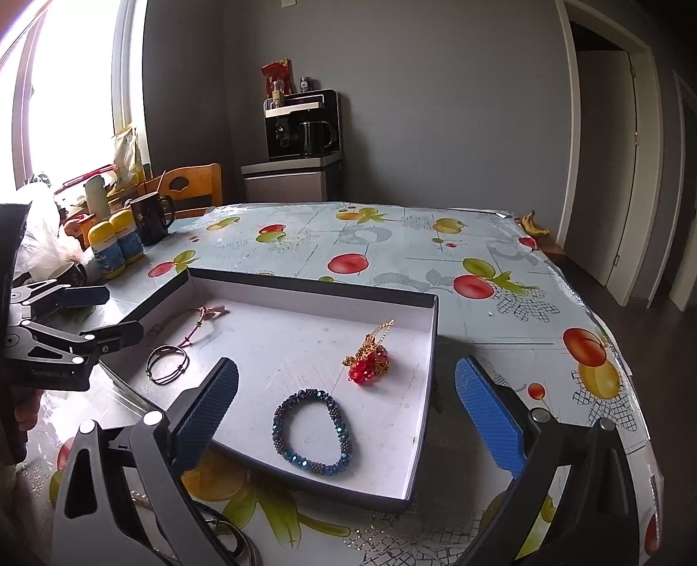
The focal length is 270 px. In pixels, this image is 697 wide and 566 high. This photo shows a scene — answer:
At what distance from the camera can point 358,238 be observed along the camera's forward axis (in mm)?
440

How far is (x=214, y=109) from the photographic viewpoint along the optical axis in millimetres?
1161

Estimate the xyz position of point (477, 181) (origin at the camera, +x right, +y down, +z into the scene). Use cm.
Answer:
(66.3, -52.4, 121.7)

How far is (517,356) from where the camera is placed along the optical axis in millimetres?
202

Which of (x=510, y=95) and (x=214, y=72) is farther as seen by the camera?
(x=214, y=72)

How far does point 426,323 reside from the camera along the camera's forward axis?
0.772ft

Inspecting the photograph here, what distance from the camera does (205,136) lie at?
116.0cm

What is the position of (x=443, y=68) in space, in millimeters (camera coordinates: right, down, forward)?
(468, -1048, 952)

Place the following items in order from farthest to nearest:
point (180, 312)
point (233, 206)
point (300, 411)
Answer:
point (233, 206)
point (180, 312)
point (300, 411)

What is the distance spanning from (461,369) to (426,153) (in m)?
1.350

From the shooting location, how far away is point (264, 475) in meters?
0.128

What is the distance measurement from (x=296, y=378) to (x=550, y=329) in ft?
0.840

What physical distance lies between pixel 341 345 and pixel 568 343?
0.761ft

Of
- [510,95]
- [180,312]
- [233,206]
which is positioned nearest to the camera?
[180,312]

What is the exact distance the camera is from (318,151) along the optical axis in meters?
1.189

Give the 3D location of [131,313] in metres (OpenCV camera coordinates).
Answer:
(-0.231, 0.032, 0.219)

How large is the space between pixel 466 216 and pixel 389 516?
550mm

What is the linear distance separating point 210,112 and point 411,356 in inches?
62.79

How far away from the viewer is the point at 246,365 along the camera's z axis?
213 mm

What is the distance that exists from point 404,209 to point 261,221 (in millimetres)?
311

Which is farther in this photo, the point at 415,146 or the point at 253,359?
the point at 415,146

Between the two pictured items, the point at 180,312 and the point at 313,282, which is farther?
the point at 180,312

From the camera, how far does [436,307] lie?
21.3cm
